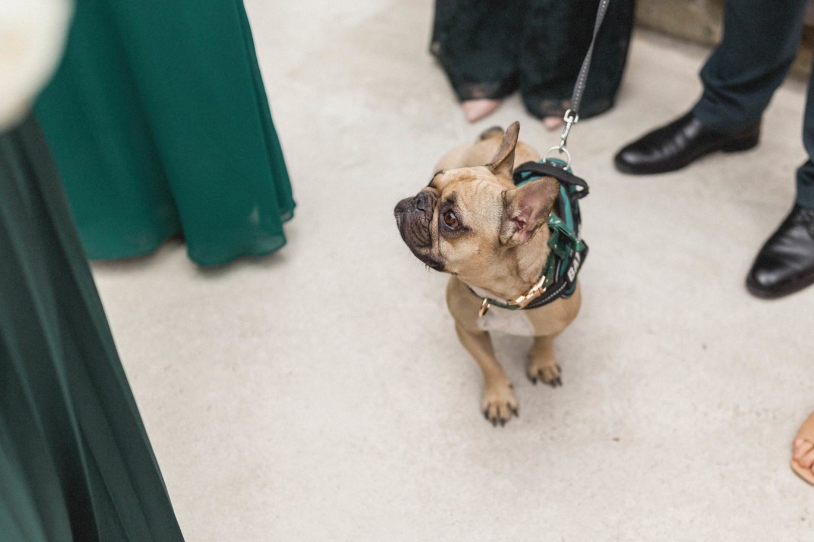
further back: the black leather dress shoe near (681, 146) or the green and black dog harness: The black leather dress shoe
